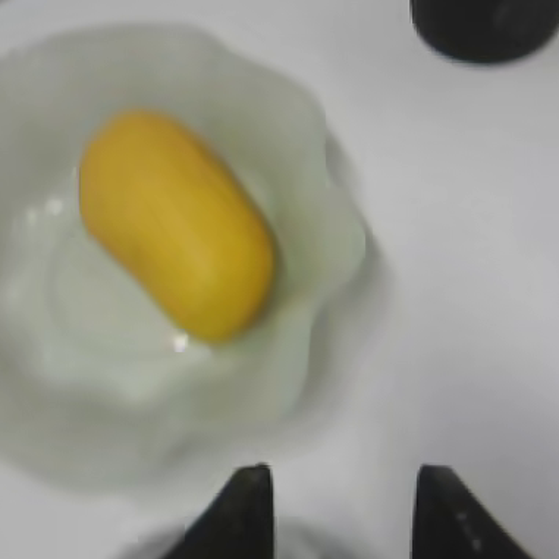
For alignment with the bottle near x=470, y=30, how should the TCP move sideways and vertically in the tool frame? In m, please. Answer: 0.063 m right / 0.080 m up
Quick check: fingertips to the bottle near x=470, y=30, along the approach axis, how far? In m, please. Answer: ~0.265 m
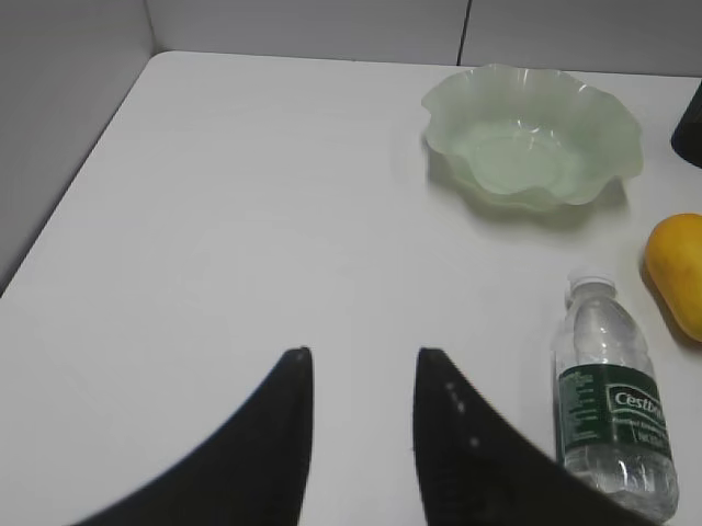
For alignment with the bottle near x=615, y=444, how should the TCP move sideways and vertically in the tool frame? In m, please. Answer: 0.144 m right / 0.141 m down
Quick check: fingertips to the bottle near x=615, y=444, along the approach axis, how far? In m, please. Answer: ~0.143 m
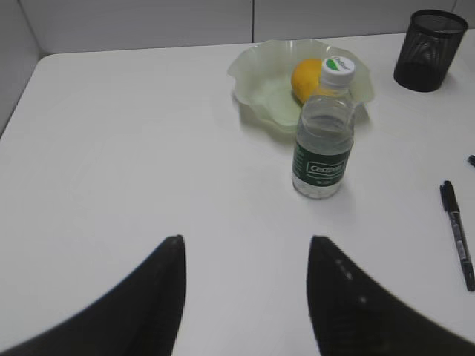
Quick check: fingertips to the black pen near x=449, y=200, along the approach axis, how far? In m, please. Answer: ~0.291 m
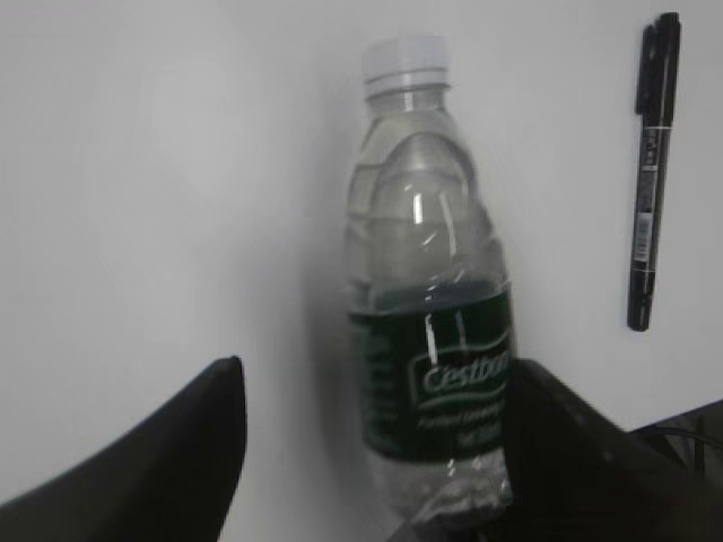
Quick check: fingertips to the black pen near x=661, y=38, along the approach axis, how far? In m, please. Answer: ~0.154 m
